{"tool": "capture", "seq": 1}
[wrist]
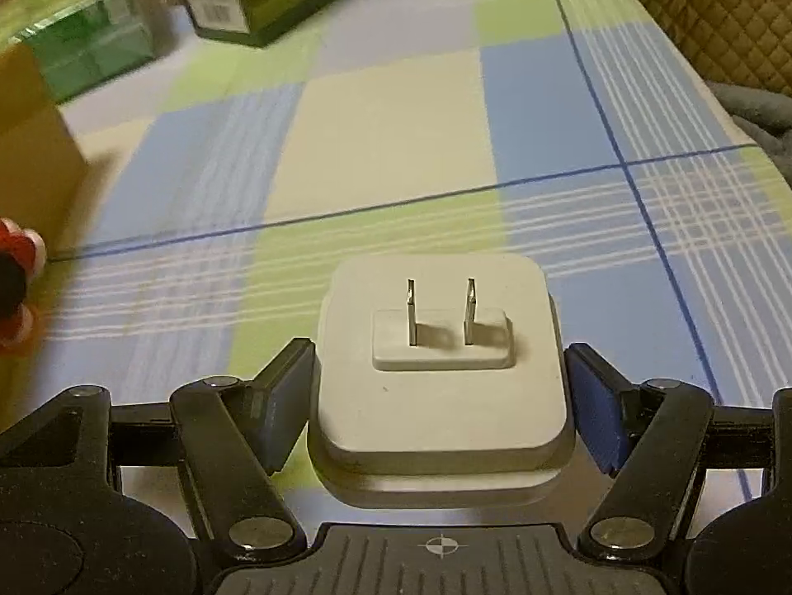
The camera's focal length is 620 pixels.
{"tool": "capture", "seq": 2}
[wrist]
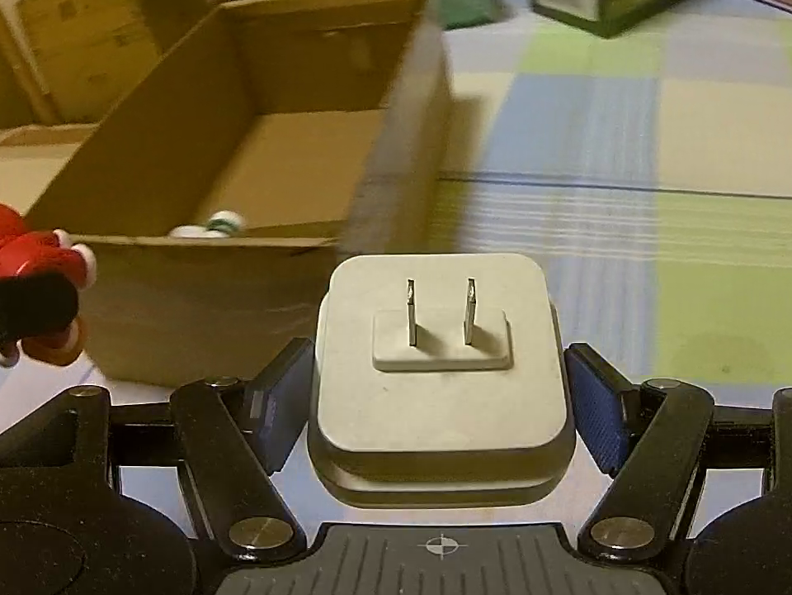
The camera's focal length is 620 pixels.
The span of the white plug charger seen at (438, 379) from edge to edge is 0.050 meters.
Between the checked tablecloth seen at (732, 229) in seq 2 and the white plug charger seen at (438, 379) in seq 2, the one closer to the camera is the white plug charger.
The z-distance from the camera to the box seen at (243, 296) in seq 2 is 0.282 meters.
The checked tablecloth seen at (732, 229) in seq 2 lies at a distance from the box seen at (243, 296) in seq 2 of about 0.330 meters.
